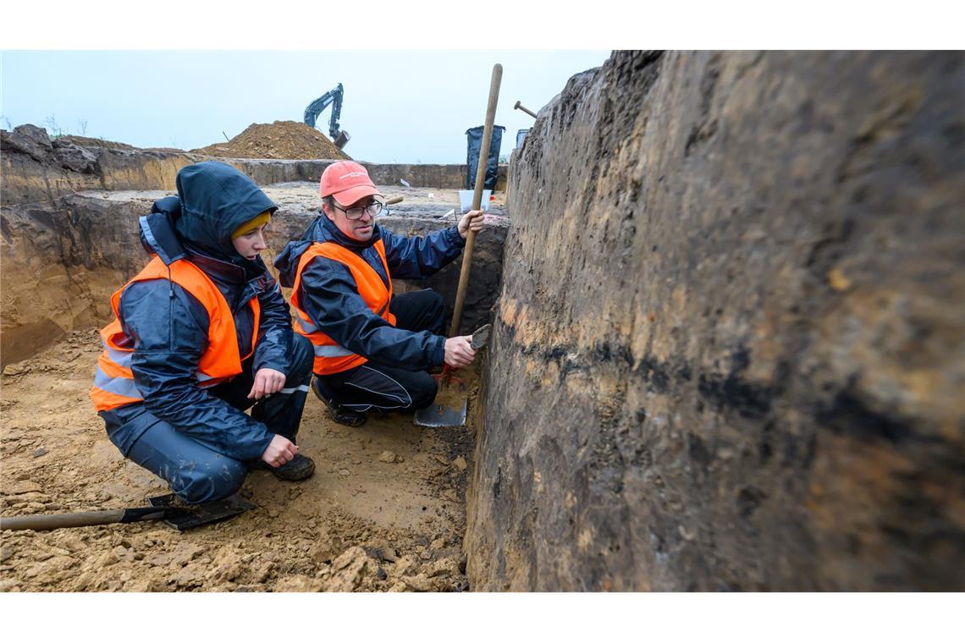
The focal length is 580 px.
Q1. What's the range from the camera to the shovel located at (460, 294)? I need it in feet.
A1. roughly 7.4 feet

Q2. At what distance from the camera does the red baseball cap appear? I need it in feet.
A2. roughly 6.4 feet

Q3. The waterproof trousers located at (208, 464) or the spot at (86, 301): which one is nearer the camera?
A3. the waterproof trousers located at (208, 464)

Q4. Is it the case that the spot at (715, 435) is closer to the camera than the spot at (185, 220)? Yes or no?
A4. yes

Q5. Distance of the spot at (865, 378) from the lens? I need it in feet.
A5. roughly 2.2 feet

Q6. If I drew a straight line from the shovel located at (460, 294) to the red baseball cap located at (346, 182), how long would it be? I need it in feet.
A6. roughly 2.0 feet

